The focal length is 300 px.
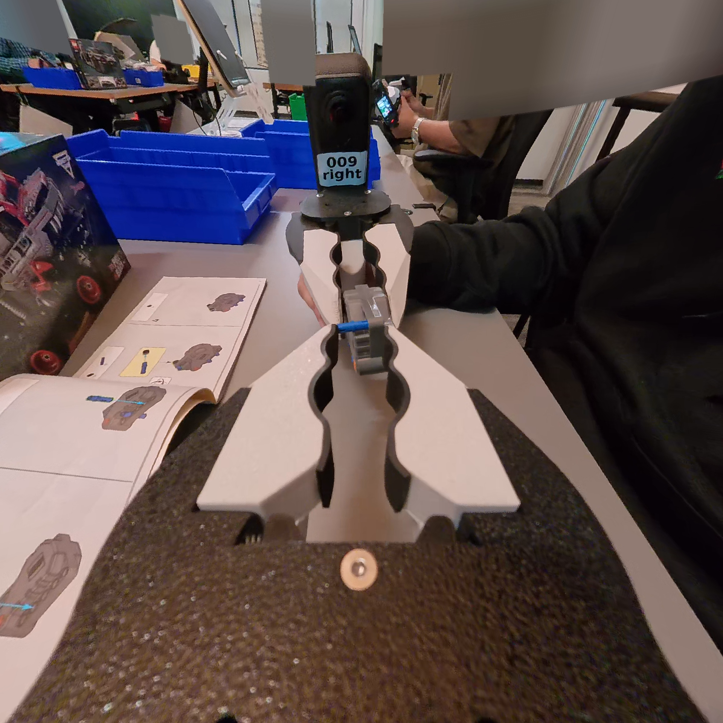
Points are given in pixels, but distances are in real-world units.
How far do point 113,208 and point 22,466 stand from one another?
39.3 centimetres

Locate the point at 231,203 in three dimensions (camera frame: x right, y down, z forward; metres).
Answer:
(-0.174, -0.212, 0.407)

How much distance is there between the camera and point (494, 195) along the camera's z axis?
1112 mm

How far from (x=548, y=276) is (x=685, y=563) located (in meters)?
0.279

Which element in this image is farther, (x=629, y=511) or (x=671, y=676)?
(x=629, y=511)

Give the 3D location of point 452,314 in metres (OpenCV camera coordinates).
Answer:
(0.105, -0.055, 0.353)

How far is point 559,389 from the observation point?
0.293 m

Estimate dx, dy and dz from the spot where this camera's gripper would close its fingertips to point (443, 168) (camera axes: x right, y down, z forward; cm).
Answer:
(28.4, -65.1, 89.5)

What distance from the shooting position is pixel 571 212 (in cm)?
33.5

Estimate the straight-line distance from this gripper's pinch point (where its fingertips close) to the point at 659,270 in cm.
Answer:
26.8

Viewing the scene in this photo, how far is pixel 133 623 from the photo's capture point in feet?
0.147

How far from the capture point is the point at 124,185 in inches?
15.41

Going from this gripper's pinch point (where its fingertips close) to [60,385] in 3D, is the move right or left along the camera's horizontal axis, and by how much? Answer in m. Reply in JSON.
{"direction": "left", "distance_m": 0.203}

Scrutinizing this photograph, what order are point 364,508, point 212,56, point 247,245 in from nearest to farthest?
point 364,508 → point 247,245 → point 212,56

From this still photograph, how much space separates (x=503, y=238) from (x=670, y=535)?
29.8 centimetres

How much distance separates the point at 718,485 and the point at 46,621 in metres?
0.369

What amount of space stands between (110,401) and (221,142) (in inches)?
21.02

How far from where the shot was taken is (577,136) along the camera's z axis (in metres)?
2.983

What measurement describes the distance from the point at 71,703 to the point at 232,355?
262 millimetres

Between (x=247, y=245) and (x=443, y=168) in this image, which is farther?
(x=443, y=168)

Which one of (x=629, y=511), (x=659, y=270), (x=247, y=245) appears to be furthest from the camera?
(x=247, y=245)

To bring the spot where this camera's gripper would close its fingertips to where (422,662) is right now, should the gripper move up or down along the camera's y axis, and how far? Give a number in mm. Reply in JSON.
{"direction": "down", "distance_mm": 55}

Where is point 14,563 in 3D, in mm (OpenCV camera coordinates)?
(-171, 99, 149)

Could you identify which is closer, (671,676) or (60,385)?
(671,676)

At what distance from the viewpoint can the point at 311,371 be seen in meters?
0.103

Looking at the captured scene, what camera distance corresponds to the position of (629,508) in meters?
0.217

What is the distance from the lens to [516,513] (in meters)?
0.063
